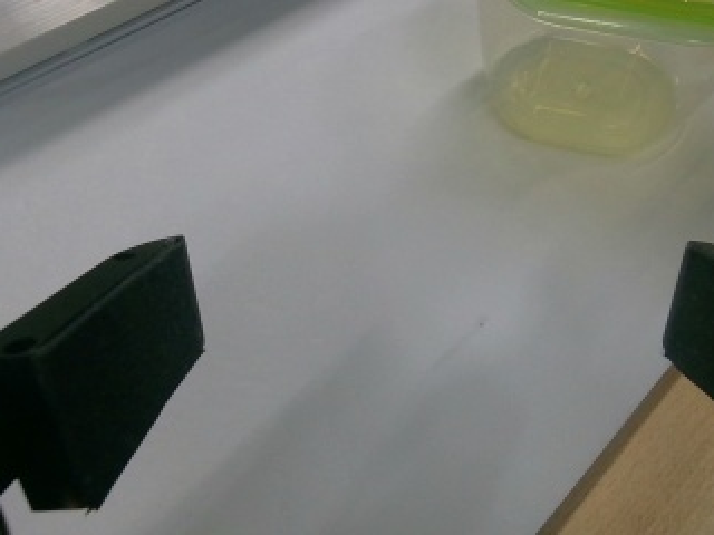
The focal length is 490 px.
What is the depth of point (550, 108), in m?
0.19
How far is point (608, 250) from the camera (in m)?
0.15
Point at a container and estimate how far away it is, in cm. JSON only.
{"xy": [605, 72], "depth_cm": 19.8}
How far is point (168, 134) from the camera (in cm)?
18.4
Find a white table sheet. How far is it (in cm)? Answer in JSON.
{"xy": [436, 259], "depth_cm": 15.2}
